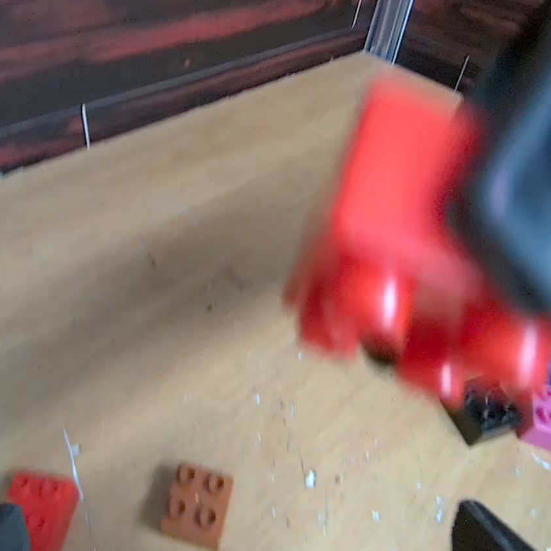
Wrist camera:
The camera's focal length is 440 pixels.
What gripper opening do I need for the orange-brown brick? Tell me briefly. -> Looks like 3.1 centimeters.
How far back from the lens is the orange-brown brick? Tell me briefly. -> I'd say 22.1 centimeters.
